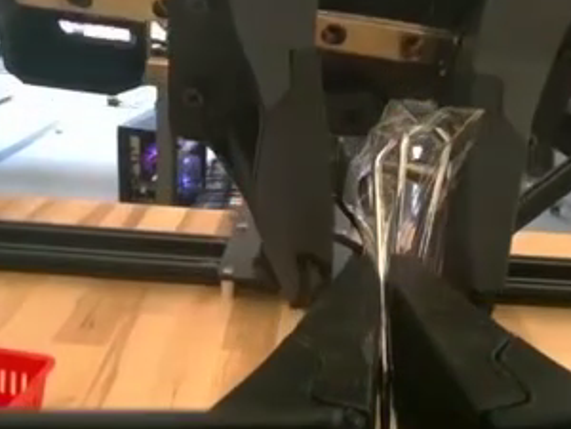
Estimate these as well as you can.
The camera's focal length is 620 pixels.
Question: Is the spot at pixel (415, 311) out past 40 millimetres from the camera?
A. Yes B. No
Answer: A

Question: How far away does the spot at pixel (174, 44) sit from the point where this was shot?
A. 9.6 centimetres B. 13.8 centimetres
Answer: B

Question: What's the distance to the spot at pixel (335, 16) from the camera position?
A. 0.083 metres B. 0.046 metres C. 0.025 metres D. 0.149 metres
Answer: D

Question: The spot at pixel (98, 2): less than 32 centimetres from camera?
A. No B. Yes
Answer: B

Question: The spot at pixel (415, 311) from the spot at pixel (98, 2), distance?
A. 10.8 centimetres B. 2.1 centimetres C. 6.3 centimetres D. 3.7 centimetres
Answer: A

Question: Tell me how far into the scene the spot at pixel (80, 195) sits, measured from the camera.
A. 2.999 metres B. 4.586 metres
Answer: A

